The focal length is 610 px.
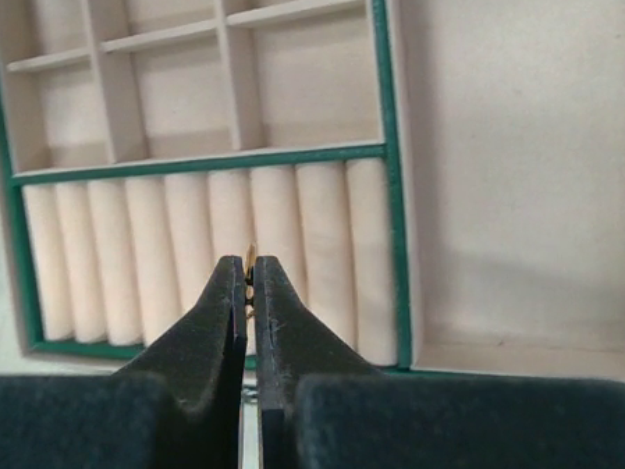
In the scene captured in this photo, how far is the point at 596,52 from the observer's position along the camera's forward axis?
0.534 ft

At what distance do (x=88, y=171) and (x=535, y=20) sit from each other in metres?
0.150

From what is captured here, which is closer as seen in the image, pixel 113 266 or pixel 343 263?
pixel 343 263

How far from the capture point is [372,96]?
7.19 inches

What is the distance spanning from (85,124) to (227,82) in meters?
0.073

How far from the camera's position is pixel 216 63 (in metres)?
0.199

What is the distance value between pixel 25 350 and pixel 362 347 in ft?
0.441

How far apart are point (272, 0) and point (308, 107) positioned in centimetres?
3.6

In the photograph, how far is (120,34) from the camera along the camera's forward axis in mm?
205

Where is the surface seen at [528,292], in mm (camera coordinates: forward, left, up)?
(181, -61, -17)

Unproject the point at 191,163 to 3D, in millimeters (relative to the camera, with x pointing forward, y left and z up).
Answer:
(192, 39, 23)

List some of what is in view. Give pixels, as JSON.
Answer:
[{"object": "tiny gold ring", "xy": [251, 258]}]

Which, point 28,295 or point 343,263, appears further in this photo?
point 28,295

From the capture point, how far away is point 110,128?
20.2 centimetres

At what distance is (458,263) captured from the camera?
0.608 ft

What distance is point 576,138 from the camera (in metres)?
0.169

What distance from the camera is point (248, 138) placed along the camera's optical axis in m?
0.191
